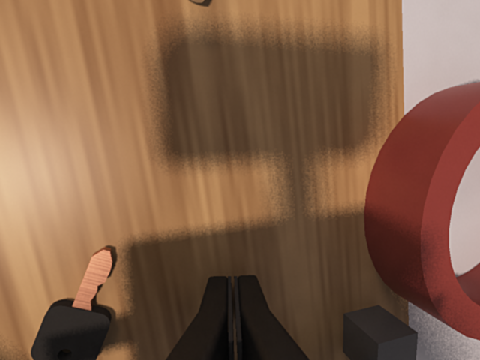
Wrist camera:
Q: In the tool frame, what's the up-or-down component of the offset to the roll of tape at (x=427, y=197) from the tool axis in centimeters?
A: up: 3.9 centimetres
Q: What lateral offset do the fingertips have to make up to be aligned with the key at (x=76, y=319) in centimeters?
A: left: 4.8 centimetres
Q: How far left or right, up or down, and forward or back must the fingertips move to reach the block at (x=377, y=336) in centimeters?
A: right: 5.3 centimetres, then down: 1.5 centimetres, then forward: 0.1 centimetres
Q: I need the approach-axis distance from the fingertips to pixel (x=226, y=155). In centimeters, please.
A: around 0.8 centimetres
Q: Should the end effector go left or right so it's aligned with the roll of tape at (x=427, y=197)?
A: right
Q: Give the depth of the roll of tape at (x=427, y=197) relative to the camera. In centimeters, please.
A: around 8.5 centimetres
Q: Identify whether pixel (x=202, y=17) is left or right of the gripper in the image.
A: left
